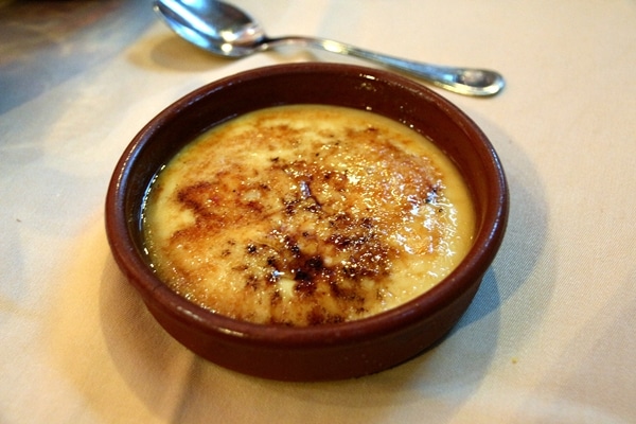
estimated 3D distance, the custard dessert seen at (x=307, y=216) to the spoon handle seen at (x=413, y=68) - 0.113 m
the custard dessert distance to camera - 0.287 m
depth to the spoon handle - 0.370 m
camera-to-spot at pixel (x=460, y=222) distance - 0.286 m
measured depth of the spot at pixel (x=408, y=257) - 0.274 m
